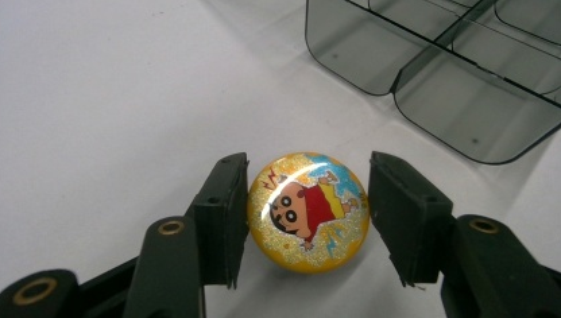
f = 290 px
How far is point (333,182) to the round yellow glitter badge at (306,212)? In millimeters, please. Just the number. 13
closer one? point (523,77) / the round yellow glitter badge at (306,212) round yellow glitter badge at (306,212)
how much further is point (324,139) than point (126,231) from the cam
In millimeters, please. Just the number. 25
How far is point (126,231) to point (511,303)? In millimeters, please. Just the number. 126
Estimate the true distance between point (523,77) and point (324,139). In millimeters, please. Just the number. 127
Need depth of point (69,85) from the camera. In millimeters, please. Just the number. 167
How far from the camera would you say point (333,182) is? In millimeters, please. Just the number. 92
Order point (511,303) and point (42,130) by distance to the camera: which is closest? point (511,303)
